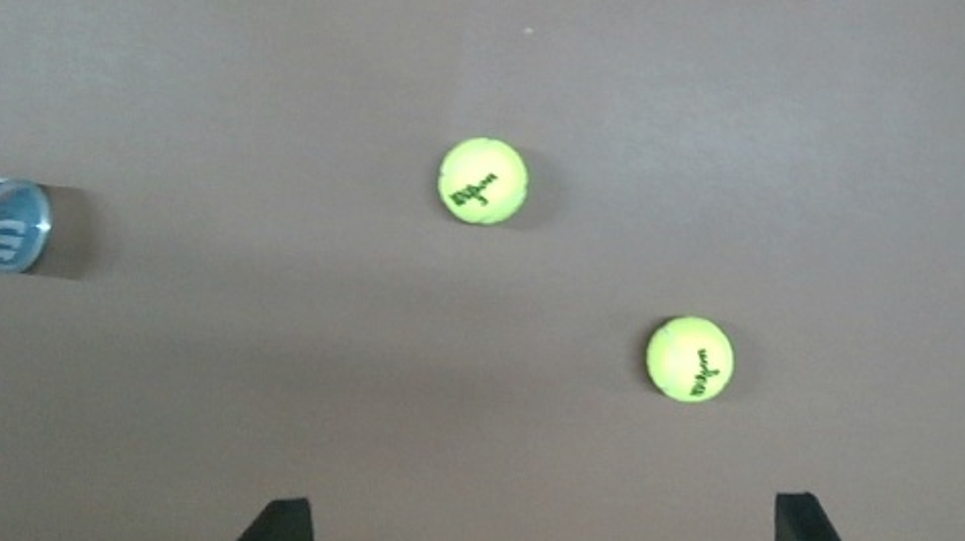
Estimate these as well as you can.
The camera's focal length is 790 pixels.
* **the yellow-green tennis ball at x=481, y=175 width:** 6.8 cm
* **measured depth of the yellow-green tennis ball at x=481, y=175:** 60.4 cm
